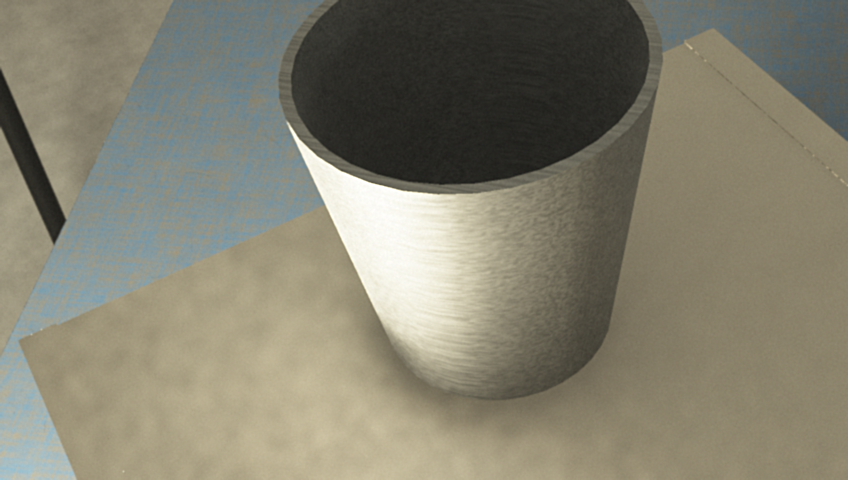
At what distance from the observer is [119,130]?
3.731 feet

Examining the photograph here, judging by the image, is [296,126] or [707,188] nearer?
[296,126]

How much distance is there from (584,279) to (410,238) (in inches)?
1.94

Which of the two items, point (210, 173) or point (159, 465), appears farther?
point (210, 173)

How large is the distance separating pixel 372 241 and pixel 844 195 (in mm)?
158

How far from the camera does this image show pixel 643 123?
0.313 metres

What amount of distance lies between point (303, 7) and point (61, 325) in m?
0.845

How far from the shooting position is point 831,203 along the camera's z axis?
1.333 ft

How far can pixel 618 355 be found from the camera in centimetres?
37.7

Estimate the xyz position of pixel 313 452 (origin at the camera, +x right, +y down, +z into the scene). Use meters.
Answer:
(-0.029, 0.056, 0.367)

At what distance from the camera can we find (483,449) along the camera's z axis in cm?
36.2

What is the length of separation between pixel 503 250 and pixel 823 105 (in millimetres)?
804

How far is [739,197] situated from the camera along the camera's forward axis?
0.412m

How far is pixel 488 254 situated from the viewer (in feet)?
1.036

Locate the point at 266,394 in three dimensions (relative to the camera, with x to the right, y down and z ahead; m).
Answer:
(-0.043, 0.042, 0.382)

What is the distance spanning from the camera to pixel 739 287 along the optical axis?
38.9 centimetres

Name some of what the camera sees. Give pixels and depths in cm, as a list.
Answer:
- cup [475,116]: 38.7 cm

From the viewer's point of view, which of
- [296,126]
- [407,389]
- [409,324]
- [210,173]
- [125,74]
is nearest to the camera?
[296,126]
